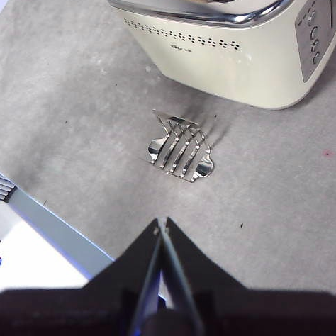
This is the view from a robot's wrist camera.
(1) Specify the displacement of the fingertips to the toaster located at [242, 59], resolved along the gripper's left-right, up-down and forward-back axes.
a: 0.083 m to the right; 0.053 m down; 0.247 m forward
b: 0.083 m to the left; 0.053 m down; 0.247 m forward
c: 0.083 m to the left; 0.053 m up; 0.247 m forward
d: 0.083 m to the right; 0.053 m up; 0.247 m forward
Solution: d
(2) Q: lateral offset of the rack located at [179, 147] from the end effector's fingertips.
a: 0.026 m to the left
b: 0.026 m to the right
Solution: b
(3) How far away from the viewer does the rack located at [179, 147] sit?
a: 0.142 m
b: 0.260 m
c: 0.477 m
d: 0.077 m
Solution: c
